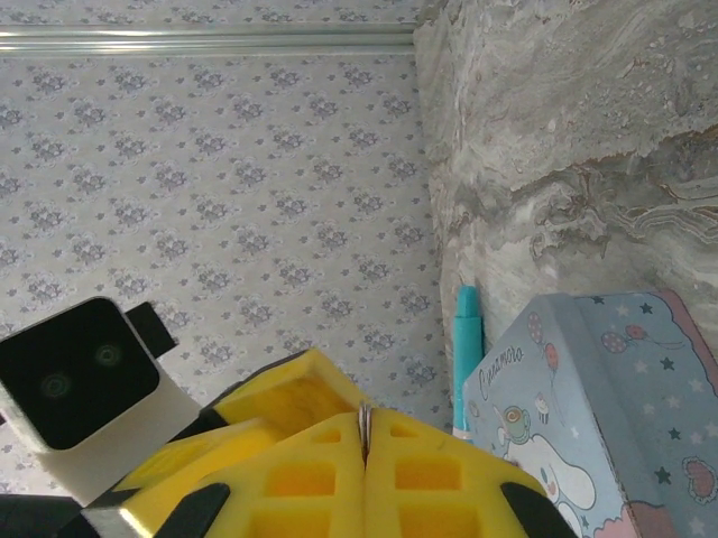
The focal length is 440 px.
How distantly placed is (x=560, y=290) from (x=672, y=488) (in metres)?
0.18

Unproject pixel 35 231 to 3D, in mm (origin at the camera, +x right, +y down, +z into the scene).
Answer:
(-515, -60, 687)

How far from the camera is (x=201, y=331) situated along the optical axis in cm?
69.0

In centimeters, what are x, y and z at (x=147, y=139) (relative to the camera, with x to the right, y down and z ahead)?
(-35.3, -21.6, 72.1)

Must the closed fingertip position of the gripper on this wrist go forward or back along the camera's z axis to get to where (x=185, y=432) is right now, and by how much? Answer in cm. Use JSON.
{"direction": "forward", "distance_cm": 6.5}

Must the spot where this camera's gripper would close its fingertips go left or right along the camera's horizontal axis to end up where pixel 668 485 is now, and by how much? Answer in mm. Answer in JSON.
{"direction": "right", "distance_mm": 126}

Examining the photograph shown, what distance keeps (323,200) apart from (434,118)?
8.70 inches

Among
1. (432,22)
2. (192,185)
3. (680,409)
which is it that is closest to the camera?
(680,409)

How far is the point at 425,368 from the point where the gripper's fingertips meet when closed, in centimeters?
63.7

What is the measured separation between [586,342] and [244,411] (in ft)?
0.54

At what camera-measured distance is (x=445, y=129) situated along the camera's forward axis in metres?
0.60

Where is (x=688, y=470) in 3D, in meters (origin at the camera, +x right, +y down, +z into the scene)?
(0.139, 0.085, 0.184)

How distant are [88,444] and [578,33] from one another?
36.3 cm

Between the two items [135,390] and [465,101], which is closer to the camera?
[135,390]

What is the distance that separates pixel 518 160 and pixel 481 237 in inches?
4.64

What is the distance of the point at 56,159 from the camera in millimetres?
704

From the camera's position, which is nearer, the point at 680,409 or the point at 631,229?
the point at 680,409

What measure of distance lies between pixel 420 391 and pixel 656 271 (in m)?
0.50

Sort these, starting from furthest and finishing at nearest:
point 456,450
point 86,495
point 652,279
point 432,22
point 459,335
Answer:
point 432,22
point 459,335
point 652,279
point 86,495
point 456,450

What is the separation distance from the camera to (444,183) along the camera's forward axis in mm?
622

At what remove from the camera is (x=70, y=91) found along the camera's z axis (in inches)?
28.33

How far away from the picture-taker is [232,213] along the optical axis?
719mm

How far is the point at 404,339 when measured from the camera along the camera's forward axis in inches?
28.08

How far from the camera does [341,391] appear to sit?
0.11 m

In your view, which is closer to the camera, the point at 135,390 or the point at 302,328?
the point at 135,390

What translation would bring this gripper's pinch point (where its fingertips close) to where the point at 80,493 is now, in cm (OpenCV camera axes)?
(-9.4, 3.9, 5.1)

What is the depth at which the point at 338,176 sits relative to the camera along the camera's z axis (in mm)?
742
